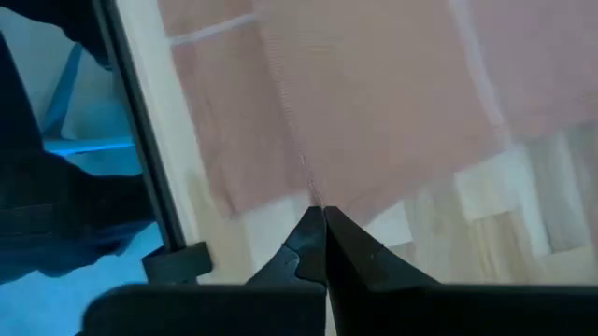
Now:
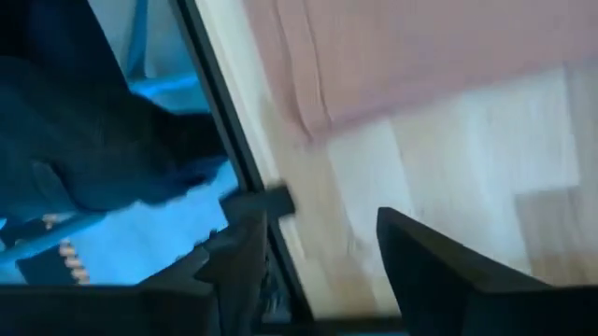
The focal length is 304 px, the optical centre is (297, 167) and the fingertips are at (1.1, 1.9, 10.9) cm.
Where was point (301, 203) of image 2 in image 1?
[218, 261]
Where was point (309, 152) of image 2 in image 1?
[232, 221]
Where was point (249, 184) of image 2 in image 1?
[172, 244]
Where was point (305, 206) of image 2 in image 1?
[221, 264]
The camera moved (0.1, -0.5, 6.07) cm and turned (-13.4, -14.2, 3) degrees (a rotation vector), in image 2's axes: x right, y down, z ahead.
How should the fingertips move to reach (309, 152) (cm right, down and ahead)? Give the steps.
Match in image 1: (232, 221)
Lens distortion: small
Without the rotation = (232, 221) rotated by (13.4, 14.2, -3) degrees = (310, 150)
Shift in y = 150 − 152 = -2 px, too small to triangulate
Estimated depth ≈ 20.6 cm
Right of the camera = (x − centre x) × depth ÷ focal length = (309 − 297) × 20.6 ÷ 304 = 0.8 cm
Down from the camera = (y − centre y) × depth ÷ focal length = (152 − 167) × 20.6 ÷ 304 = -1.0 cm
Offset = (right, down, depth) − fingertips = (0.8, -1.0, 20.6) − (1.1, 1.9, 10.9) = (-0.3, -2.9, 9.7) cm
Between the fingers? no
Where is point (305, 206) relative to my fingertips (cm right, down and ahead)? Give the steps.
Match in image 1: (221, 264)
Lens distortion: small, but the shift is too small to rely on once the turn is undone
Estimated depth ≈ 22.0 cm
Right of the camera = (x − centre x) × depth ÷ focal length = (305 − 297) × 22.0 ÷ 304 = 0.6 cm
Down from the camera = (y − centre y) × depth ÷ focal length = (206 − 167) × 22.0 ÷ 304 = 2.8 cm
Offset = (right, down, depth) − fingertips = (0.6, 2.8, 22.0) − (1.1, 1.9, 10.9) = (-0.5, 0.9, 11.1) cm
Between the fingers? no
